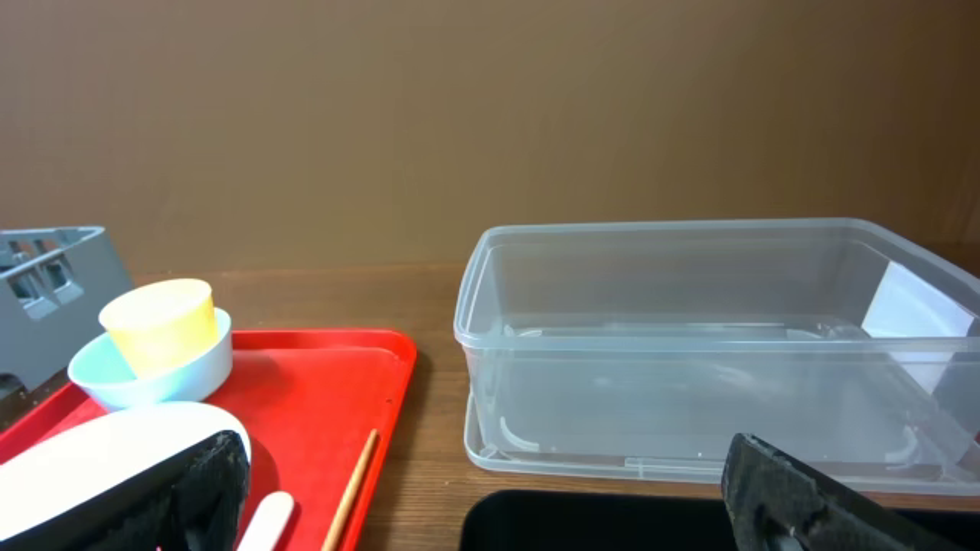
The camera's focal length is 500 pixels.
One statement says the bowl @ (x=100, y=372) is right of the image centre; another says it is left. Which should be accepted, the second or the first?
the second
If you ran np.fliplr on the photo, which side would the yellow cup @ (x=158, y=322) appear on, right or left?
right
Which side of the photo, bottom or top, should a crop start from so that the yellow cup @ (x=158, y=322) disappears before the wooden stick @ (x=348, y=498)?
top
